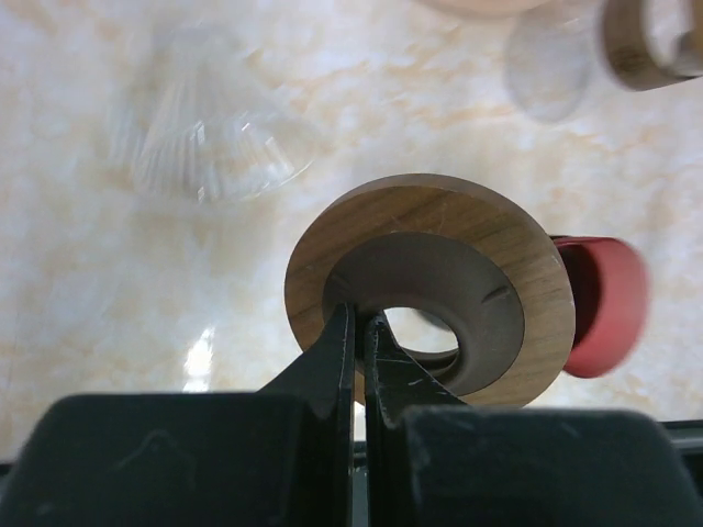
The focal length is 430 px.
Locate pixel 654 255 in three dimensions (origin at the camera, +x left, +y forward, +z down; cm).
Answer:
(-28.5, 40.7, -0.9)

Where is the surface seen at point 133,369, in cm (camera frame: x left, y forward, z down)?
(13.8, 26.3, 6.5)

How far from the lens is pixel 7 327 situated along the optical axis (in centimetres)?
23.7

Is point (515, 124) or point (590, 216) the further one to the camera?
point (590, 216)

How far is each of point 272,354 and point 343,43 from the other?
21.2 centimetres

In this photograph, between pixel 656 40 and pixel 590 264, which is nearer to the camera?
pixel 590 264

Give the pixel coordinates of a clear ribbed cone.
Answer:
(210, 136)

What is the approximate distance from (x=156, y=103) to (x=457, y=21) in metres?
0.214

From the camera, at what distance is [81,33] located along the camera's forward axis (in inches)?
9.11

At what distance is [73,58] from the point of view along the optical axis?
232mm

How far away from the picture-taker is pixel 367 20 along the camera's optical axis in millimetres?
284

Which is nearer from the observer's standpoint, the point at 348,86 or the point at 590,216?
the point at 348,86

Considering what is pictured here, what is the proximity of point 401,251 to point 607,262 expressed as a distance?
0.391ft

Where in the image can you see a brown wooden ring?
(527, 265)

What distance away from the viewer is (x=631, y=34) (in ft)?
0.787

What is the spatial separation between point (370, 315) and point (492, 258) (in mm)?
41

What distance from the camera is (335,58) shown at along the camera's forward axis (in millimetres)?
280

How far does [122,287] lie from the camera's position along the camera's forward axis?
255mm

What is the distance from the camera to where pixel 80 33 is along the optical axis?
23.1 cm
